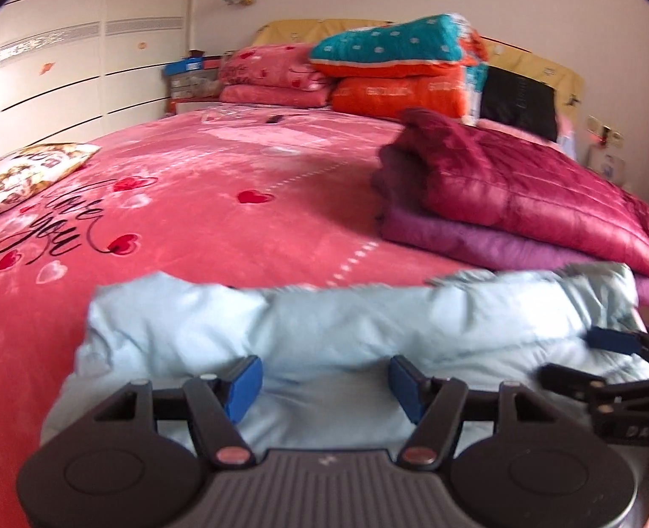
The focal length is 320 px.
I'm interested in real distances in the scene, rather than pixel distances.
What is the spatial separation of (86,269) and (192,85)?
205.8 centimetres

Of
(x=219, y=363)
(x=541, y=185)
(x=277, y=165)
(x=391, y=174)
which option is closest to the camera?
(x=219, y=363)

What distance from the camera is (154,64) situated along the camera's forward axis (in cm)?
173.2

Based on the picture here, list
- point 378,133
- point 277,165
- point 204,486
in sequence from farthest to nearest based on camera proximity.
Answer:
point 378,133 > point 277,165 > point 204,486

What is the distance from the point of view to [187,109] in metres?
1.745

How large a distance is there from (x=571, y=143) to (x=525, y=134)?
0.868 feet

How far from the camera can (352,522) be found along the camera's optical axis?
0.129 feet

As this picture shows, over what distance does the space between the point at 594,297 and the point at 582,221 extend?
0.148 m

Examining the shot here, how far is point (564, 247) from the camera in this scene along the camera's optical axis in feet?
0.976

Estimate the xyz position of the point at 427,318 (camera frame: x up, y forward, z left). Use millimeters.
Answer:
(-28, 159, -54)

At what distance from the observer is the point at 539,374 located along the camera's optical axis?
15.0 cm

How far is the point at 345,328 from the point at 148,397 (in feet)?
0.317

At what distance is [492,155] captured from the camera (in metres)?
0.326

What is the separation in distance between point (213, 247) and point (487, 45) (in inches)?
59.46

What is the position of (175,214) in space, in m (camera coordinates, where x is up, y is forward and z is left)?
(0.065, 0.369, 0.188)

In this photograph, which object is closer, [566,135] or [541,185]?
[541,185]

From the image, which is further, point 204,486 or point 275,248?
point 275,248

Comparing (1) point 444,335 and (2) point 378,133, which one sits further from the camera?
(2) point 378,133

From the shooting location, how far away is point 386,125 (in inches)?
39.80

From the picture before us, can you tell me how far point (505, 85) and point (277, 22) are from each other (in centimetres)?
135.8

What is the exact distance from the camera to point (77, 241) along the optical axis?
0.309 m

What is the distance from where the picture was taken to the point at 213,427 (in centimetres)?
6.6

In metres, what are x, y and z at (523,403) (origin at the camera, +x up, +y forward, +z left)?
(-0.040, 0.074, -0.060)
